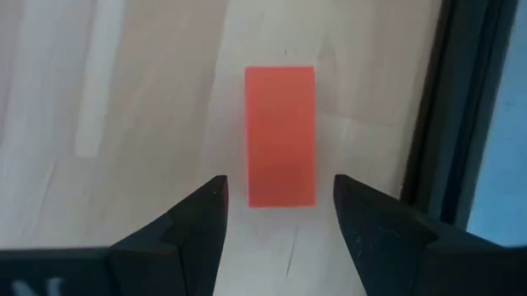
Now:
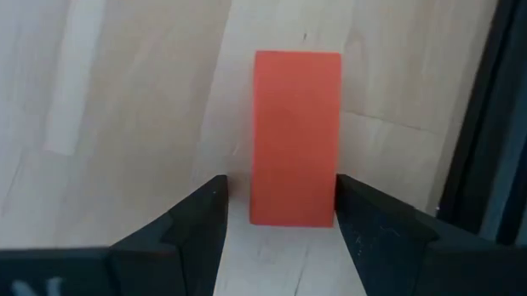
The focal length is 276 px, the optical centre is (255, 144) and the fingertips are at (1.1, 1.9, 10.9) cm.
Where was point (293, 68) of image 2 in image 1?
[276, 79]
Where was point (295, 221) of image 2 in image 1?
[284, 202]
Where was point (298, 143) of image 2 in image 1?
[283, 140]
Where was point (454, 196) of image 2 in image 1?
[413, 177]
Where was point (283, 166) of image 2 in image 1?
[271, 159]
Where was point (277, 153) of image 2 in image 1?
[267, 150]
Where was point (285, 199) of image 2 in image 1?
[275, 185]
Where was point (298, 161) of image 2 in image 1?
[283, 154]
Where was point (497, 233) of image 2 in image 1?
[443, 205]
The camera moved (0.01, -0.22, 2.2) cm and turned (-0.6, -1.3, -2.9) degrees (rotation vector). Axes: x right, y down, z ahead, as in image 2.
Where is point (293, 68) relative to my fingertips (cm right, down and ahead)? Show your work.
Same point in image 1: (276, 79)
Lens distortion: small
Without the rotation = (276, 79) rotated by (0.6, 1.3, 2.9) degrees = (286, 77)
Disparity in y = 77 - 68 = 9 px, too small to triangulate
Depth by eye: about 8.9 cm
Right of the camera = (x - centre x) * depth / focal length = (293 - 255) * 8.9 / 276 = 1.2 cm
Down from the camera = (y - centre y) * depth / focal length = (68 - 144) * 8.9 / 276 = -2.5 cm
From the fingertips = (right, down, depth) - fingertips = (1.2, -2.5, 8.9) - (1.1, 1.9, 10.9) = (0.1, -4.4, -2.0) cm
Would the fingertips close on that exact spot? no
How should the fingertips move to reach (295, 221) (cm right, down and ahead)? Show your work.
Same point in image 1: (284, 202)
Lens distortion: small
Without the rotation = (284, 202) rotated by (0.6, 1.3, 2.9) degrees = (287, 201)
Disparity in y = 201 - 221 = -20 px
Pixels from centre = 201 - 144 = 57 px
Depth = (focal length * move down - pixels from centre * move ahead) / disparity = (276 * (-0.22) - 57 * 2.2) / (-20) = (-60.72 - 125.4) / (-20) = -186.12 / (-20) = 9.3 cm
Right of the camera = (x - centre x) * depth / focal length = (295 - 255) * 9.3 / 276 = 1.3 cm
Down from the camera = (y - centre y) * depth / focal length = (221 - 144) * 9.3 / 276 = 2.6 cm
From the fingertips = (right, down, depth) - fingertips = (1.3, 2.6, 9.3) - (1.1, 1.9, 10.9) = (0.2, 0.7, -1.6) cm
Would the fingertips close on that exact spot? yes
